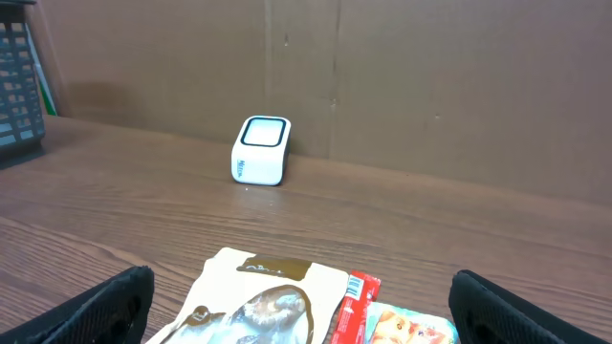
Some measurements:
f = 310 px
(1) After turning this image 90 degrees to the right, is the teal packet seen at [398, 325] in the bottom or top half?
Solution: bottom
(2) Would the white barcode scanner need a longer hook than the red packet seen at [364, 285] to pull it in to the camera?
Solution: yes
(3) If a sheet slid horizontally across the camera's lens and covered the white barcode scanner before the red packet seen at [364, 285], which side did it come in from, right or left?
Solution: left
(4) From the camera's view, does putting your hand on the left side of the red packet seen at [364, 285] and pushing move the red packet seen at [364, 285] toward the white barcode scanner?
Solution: no
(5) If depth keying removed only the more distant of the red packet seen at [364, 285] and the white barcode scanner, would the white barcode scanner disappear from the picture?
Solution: yes
